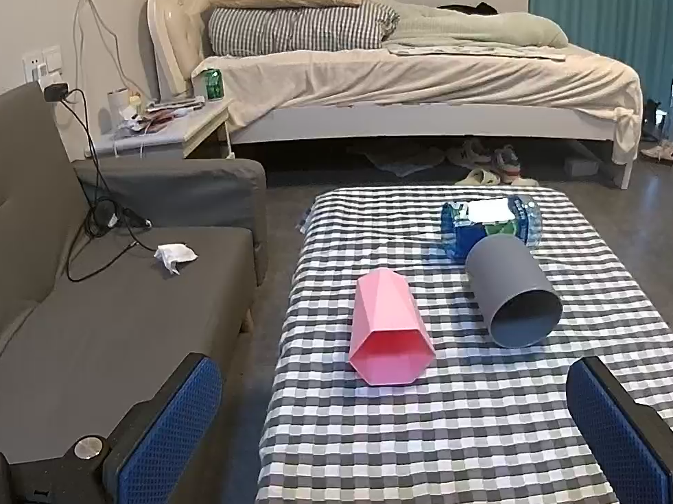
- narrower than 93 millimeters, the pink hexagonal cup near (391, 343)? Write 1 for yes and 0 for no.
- 1
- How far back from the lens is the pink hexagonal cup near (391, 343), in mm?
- 321 millimeters
